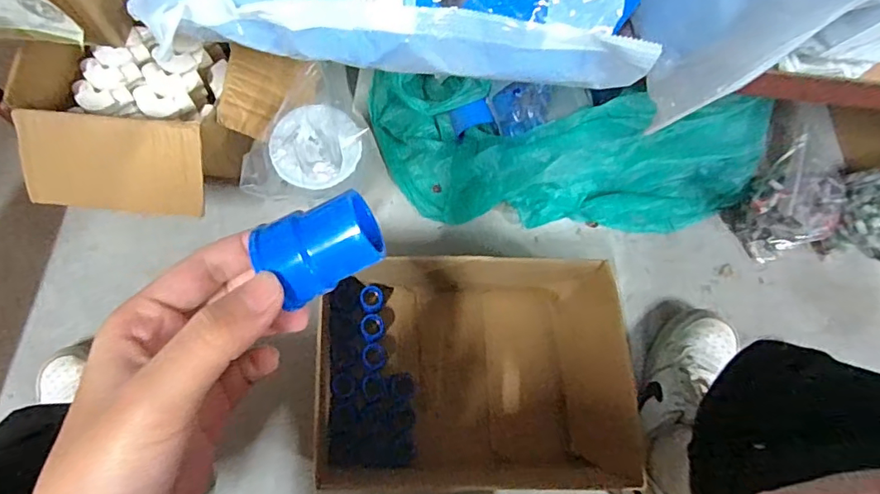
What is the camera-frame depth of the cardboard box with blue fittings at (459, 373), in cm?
55.4
